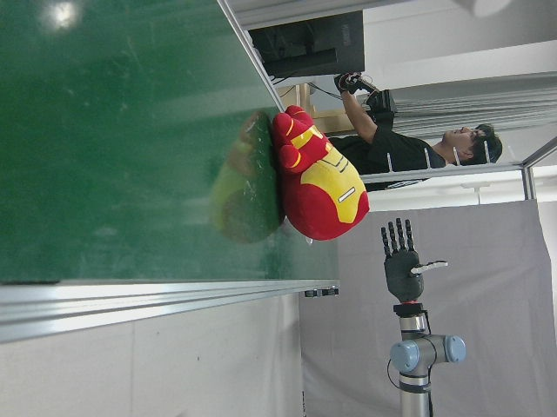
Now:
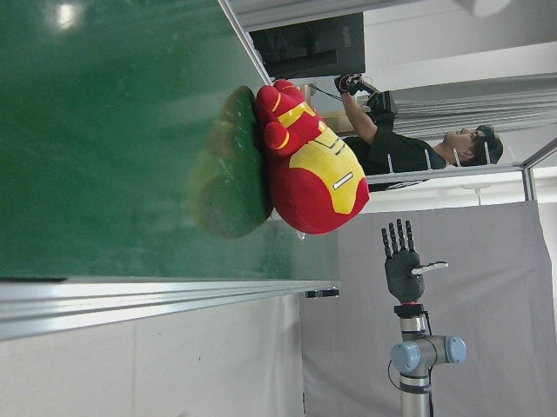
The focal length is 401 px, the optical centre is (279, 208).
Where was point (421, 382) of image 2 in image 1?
[421, 381]
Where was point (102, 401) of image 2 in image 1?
[100, 402]
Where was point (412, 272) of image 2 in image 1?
[412, 271]
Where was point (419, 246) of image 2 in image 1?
[419, 245]
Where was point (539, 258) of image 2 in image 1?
[538, 257]
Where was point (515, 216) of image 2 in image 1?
[515, 215]
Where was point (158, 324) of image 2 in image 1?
[157, 324]
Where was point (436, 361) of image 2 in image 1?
[435, 361]
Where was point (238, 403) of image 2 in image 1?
[237, 402]
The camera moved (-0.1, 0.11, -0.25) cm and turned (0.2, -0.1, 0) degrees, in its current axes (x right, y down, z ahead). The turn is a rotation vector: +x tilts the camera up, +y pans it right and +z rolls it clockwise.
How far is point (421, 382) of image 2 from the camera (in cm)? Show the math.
In image 1: (421, 381)
Lens distortion: small
With the camera's turn undone = (421, 381) rotated by (-0.2, 0.1, 0) degrees = (422, 383)
Disparity in x = 422 - 421 = 1 px, too small to triangulate
Depth ≈ 107.9 cm
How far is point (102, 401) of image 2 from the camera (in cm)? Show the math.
In image 1: (100, 402)
Lens distortion: small
With the camera's turn undone = (100, 402) rotated by (-0.2, 0.1, 0) degrees = (101, 404)
Disparity in y = 404 - 401 = 3 px, too small to triangulate
Depth ≈ 47.6 cm
